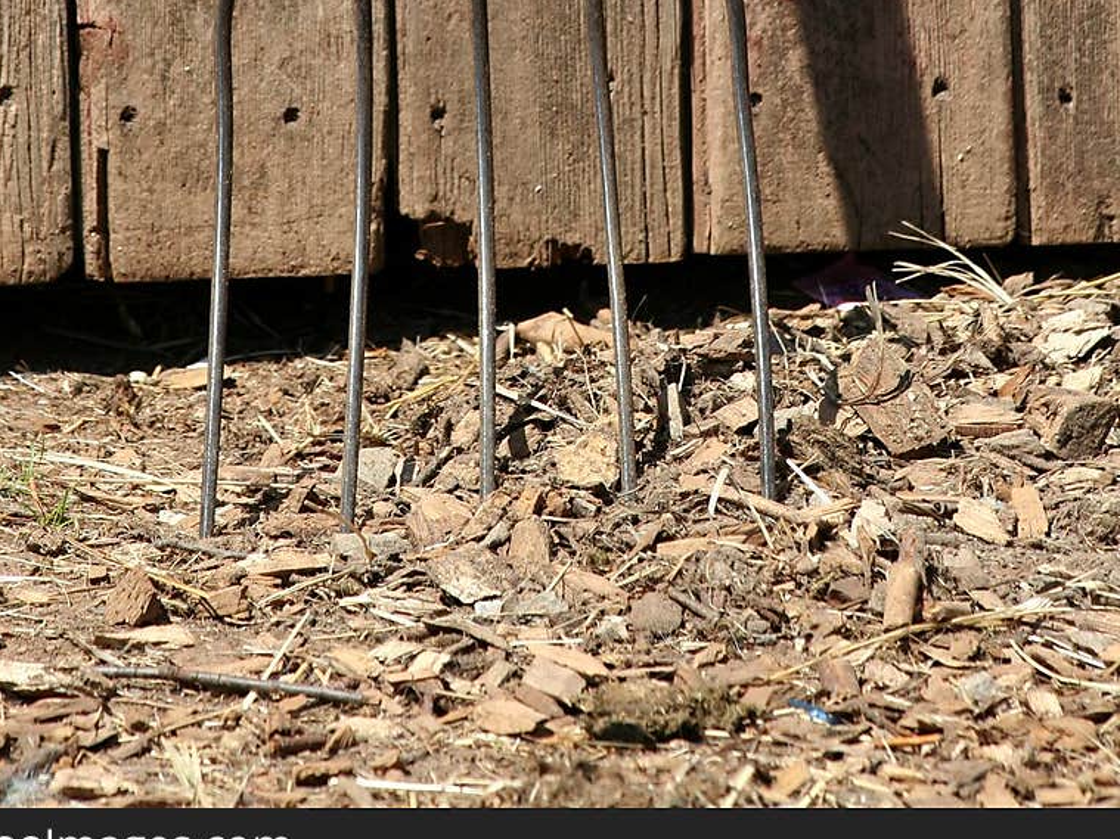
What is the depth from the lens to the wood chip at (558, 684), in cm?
265.8
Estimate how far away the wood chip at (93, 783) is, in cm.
260.1
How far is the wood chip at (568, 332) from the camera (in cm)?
296.5
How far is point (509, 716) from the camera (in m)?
2.64
